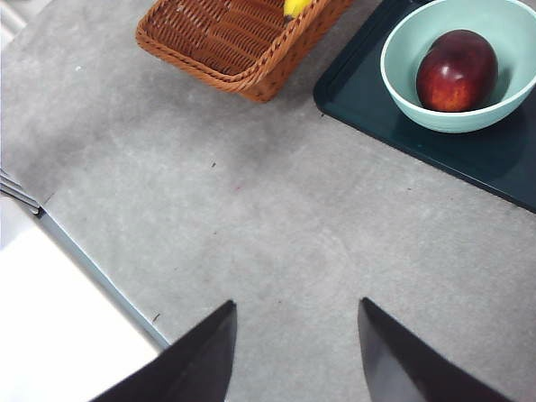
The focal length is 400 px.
As viewed by the camera, the dark tray at column 521, row 158 sits, relative to the gripper fingers, on the right.
Considering only the image's vertical axis, the way the dark tray at column 521, row 158 lies from the bowl at column 517, row 33 is down.
The bowl at column 517, row 33 is out of line with the gripper, and to fix that it must be moved in the image to the left.
